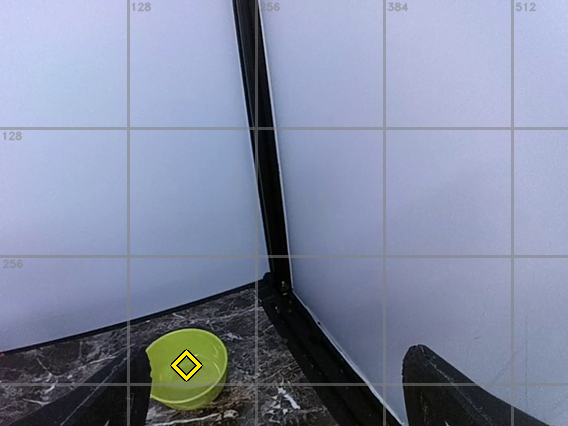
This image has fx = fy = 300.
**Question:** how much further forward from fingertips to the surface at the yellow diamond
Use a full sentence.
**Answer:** Along the gripper's pointing direction, the surface at the yellow diamond lies ahead of the fingertips by 6.7 inches.

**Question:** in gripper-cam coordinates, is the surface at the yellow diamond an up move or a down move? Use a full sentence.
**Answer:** In my own camera frame, to point at the surface at the yellow diamond I have to go down.

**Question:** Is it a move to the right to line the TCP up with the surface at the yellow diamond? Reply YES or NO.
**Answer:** NO

